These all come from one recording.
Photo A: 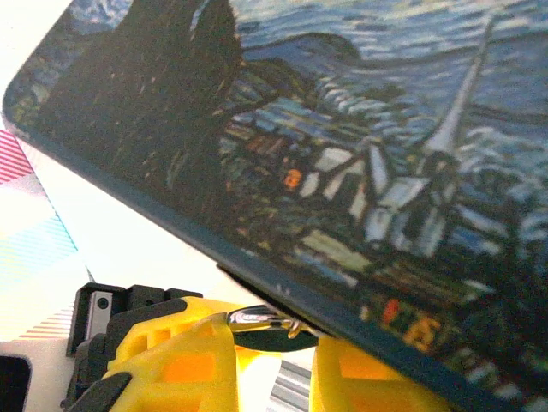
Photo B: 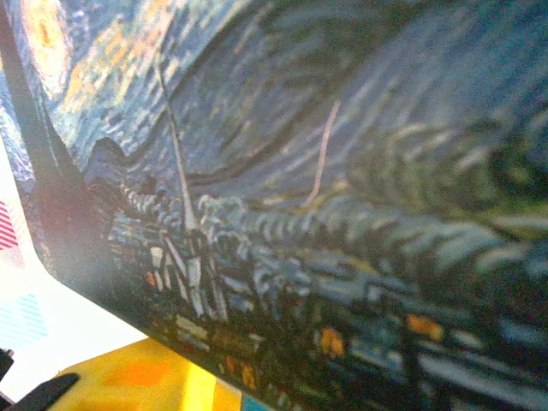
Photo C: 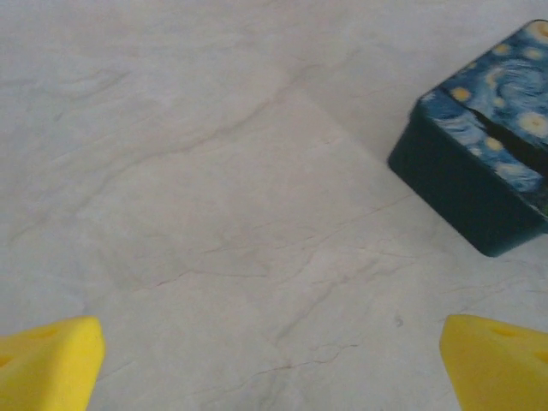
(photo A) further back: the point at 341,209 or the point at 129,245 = The point at 129,245.
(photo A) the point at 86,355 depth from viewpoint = 14.4 cm.
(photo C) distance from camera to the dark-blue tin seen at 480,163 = 22.8 cm.
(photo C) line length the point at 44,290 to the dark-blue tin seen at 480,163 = 33.3 cm.
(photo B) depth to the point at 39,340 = 60.2 cm.
